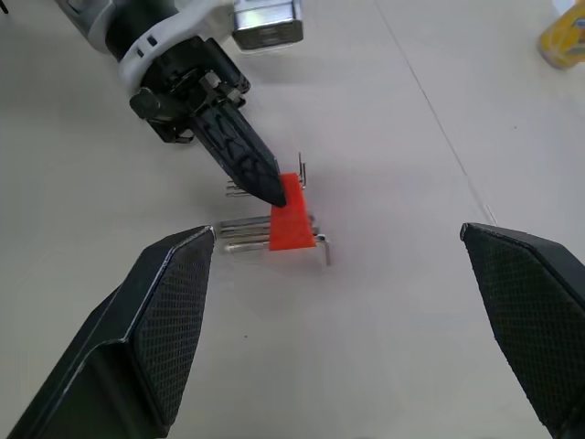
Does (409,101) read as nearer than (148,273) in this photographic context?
No

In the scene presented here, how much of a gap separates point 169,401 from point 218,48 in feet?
0.608

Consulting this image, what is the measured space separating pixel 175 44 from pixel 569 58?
17.97 inches

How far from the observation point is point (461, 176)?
0.335 m

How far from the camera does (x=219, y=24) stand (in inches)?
8.10

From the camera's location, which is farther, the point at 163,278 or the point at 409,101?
the point at 409,101

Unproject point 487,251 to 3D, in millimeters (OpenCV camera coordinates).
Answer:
(50, 8, 89)

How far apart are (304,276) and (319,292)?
0.55 inches

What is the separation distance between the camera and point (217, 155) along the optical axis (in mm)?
207

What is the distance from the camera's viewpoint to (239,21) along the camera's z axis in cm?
20.2

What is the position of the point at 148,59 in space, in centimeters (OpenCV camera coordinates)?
(-7.4, -8.5, 19.0)

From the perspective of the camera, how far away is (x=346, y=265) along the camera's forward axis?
251mm

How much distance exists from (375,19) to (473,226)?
14.02 inches

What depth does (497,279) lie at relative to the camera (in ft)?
0.278

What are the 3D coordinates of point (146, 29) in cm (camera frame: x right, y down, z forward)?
(-7.6, -10.2, 19.2)

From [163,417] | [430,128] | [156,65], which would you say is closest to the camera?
[163,417]

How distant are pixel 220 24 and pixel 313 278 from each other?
166mm

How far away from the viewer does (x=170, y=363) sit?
0.069 meters

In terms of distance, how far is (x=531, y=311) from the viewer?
0.239ft

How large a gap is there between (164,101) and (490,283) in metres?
0.176

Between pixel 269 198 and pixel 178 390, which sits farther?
pixel 269 198

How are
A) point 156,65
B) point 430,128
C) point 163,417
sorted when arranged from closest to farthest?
point 163,417 < point 156,65 < point 430,128

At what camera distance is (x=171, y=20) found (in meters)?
0.189
